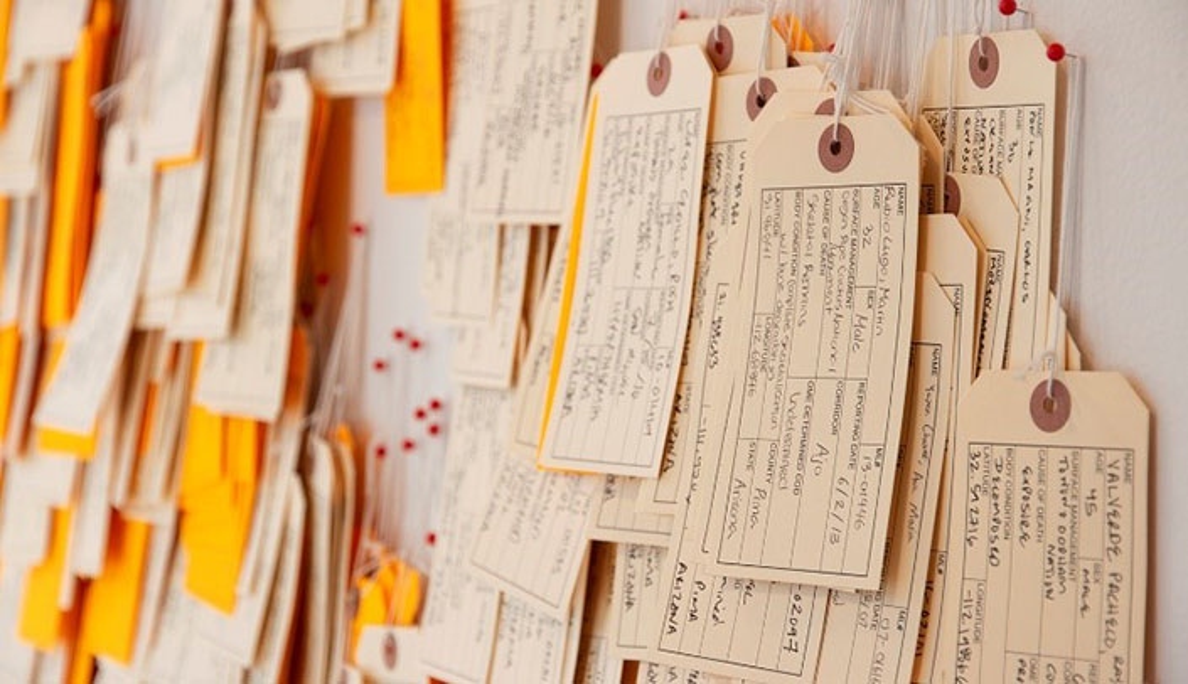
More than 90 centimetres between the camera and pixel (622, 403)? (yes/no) no
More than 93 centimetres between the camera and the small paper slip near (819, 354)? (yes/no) no
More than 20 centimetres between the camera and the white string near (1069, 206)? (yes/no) yes
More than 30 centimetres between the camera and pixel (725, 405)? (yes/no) yes
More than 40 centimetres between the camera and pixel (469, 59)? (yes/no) yes
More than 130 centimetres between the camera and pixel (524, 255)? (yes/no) no
